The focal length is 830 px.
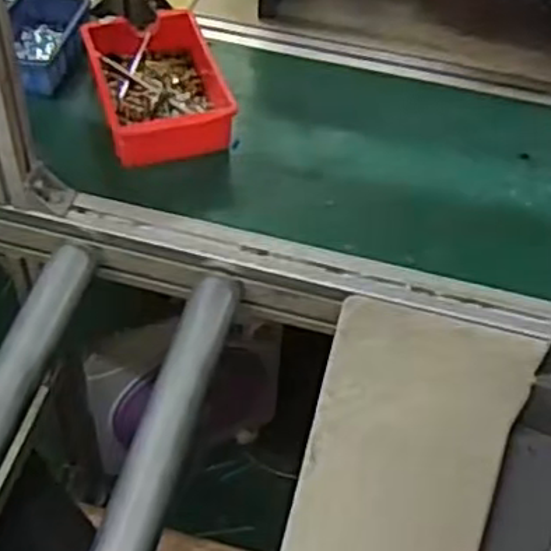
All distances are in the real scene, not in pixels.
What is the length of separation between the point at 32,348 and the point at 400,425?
0.33 metres

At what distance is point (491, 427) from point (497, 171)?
0.31 meters

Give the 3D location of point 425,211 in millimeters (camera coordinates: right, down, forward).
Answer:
(152, -65, 856)

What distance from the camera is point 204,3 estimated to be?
42.98 inches

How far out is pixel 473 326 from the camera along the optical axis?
77.0 cm

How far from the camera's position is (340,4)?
1.09 meters

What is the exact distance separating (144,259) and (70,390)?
1.509 ft

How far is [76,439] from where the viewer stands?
4.113 ft

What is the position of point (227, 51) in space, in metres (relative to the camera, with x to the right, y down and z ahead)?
(-0.060, -0.276, 1.011)

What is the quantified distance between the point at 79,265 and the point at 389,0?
0.57 m

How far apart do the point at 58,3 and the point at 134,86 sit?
0.19 m

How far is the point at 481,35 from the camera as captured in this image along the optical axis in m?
1.05

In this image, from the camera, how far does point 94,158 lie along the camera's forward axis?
0.89 meters

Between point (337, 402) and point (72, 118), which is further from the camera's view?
point (72, 118)

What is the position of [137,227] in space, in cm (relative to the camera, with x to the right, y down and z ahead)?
(-14.1, -4.9, 83.5)

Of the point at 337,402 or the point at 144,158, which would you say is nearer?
the point at 337,402

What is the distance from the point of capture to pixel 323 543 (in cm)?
64.0

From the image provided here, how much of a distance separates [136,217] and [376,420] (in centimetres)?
31.9

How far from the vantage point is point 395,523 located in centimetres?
65.8

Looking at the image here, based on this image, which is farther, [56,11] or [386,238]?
[56,11]

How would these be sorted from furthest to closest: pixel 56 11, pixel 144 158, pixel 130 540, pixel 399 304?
1. pixel 56 11
2. pixel 144 158
3. pixel 399 304
4. pixel 130 540

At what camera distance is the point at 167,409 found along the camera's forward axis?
2.360ft

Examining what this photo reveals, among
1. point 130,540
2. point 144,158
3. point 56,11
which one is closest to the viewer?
point 130,540
